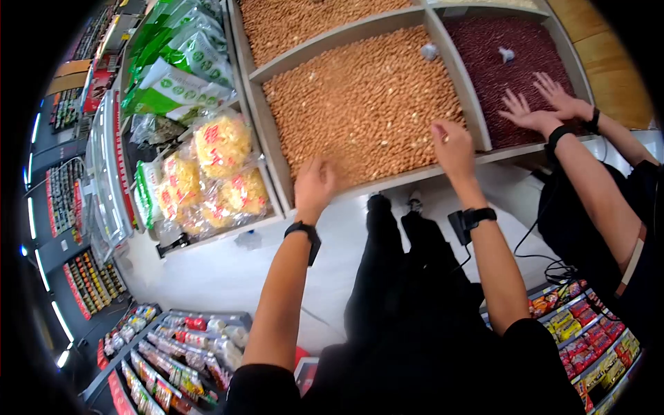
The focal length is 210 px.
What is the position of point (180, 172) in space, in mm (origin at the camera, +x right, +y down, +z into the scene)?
(-445, -120, 431)

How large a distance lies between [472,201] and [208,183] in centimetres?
60.2

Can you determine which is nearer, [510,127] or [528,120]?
[528,120]

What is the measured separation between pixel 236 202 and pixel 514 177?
87.9cm

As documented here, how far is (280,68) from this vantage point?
1.476 ft

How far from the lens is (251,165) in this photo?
0.477 meters

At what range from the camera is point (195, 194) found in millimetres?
454

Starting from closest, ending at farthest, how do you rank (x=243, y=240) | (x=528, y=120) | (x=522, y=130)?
1. (x=528, y=120)
2. (x=522, y=130)
3. (x=243, y=240)

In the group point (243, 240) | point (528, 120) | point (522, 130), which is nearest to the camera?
point (528, 120)

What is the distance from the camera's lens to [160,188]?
48.2 centimetres

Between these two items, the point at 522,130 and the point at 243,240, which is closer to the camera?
the point at 522,130

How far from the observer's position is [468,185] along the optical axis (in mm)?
344

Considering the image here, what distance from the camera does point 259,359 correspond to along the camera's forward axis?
0.195 m

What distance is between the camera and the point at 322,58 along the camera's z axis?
1.423ft

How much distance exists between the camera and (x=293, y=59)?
441 millimetres

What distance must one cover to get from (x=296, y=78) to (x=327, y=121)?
158 millimetres

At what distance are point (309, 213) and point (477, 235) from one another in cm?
32.4

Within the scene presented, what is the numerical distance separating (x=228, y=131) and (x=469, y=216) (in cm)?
50.5

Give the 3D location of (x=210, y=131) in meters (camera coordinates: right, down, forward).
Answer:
(-0.294, -0.184, 0.362)

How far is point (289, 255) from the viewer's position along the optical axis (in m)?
0.314

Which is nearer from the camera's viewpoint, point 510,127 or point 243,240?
point 510,127

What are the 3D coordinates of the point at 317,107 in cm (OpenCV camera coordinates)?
(-7.8, -28.2, 49.4)

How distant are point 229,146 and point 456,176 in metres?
0.458
